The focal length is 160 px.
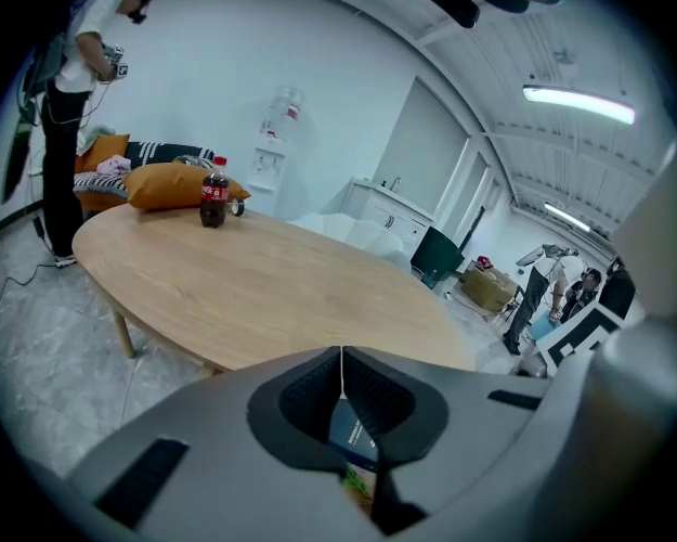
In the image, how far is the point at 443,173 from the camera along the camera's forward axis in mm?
2125

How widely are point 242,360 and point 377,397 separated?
134mm

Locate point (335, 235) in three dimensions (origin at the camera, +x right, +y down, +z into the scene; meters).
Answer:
(-0.025, -0.264, 1.209)

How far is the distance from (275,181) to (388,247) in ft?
3.333

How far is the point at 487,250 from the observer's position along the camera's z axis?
10.900 ft

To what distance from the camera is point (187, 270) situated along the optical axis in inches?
7.61

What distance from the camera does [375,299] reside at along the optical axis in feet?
1.063

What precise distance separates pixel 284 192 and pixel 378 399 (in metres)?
1.769

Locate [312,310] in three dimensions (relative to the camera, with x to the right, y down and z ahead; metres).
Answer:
(-0.038, 0.058, 0.234)

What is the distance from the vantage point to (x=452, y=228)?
291.2 cm

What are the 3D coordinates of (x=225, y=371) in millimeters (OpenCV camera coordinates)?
(-109, 97, 126)

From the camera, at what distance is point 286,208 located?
1.608 meters

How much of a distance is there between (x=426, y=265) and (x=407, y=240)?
24.75 inches

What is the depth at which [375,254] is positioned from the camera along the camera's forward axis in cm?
108.9

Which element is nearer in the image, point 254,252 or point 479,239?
point 254,252

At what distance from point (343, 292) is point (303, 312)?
0.104 m

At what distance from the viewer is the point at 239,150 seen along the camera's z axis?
45.06 inches

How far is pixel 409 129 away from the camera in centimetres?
157.7

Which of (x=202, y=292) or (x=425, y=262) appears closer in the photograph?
(x=202, y=292)

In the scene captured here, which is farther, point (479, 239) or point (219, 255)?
point (479, 239)

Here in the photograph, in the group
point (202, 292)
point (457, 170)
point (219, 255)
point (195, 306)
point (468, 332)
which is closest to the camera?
point (195, 306)

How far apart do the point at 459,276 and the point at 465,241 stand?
0.931 m

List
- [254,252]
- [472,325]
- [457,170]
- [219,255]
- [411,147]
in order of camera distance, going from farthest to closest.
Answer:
[457,170], [411,147], [472,325], [254,252], [219,255]
